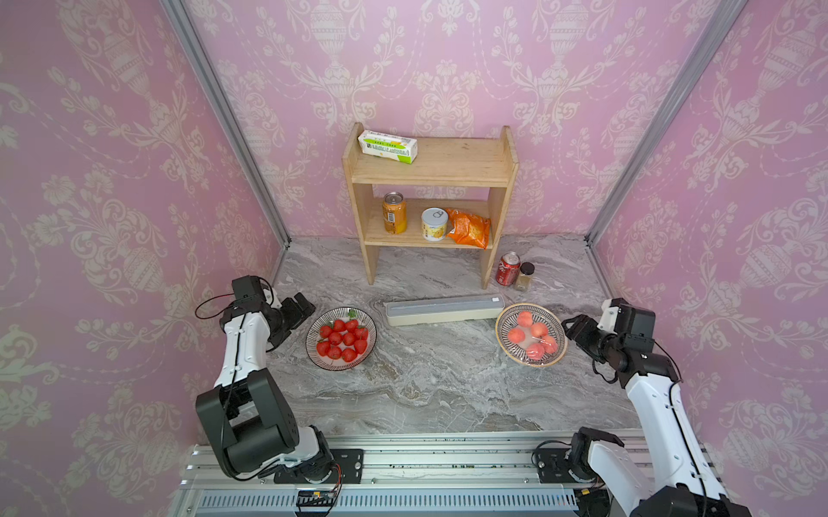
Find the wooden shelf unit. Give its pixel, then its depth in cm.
(432, 192), 110.5 cm
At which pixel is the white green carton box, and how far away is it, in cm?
(403, 149), 77.3 cm
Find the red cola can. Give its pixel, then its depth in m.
(507, 270), 1.021 m
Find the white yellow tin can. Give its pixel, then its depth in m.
(434, 220), 0.902 m
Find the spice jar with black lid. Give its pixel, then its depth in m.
(523, 284), 1.044 m
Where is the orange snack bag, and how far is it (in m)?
(468, 228), 0.891 m
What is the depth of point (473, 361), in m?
0.920
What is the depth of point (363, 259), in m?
0.990
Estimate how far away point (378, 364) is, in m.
0.917
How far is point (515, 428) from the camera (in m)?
0.807
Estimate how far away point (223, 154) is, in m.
0.899
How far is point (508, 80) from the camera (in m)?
0.827
